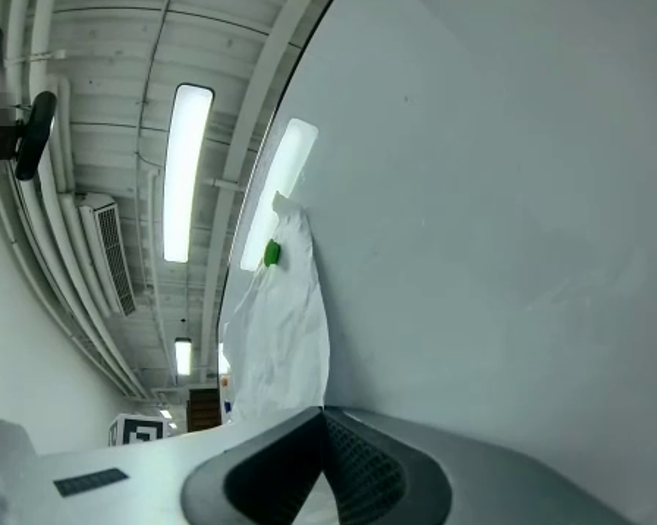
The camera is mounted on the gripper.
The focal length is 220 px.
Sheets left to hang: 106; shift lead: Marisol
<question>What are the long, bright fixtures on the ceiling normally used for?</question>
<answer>Lighting the room</answer>
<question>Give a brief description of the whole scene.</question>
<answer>A gripper faces a large, glossy pale board in an indoor room, with a crumpled white sheet held on it by a small green piece. To the left, an exposed ceiling has bright light fixtures, pipes and a vent, and a black-and-white square marker is visible lower down.</answer>
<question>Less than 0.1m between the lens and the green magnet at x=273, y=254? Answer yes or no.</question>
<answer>No.</answer>
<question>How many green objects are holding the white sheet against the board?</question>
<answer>One</answer>
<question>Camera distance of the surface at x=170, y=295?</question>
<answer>Estimated at 2.118m.</answer>
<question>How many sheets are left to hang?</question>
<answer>106 sheets</answer>
